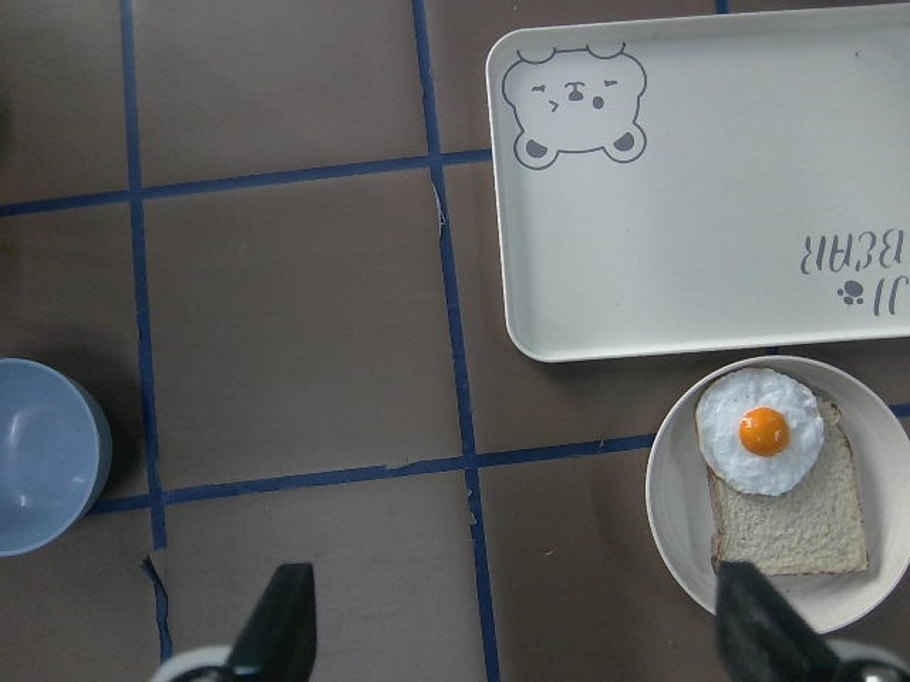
Would the egg seen at (759, 425) be left of centre in a horizontally flipped copy of this image? Answer: yes
Judged from the camera's view, is the sentence 'the egg seen at (759, 425) is not on the gripper's right' true or false? Answer: false
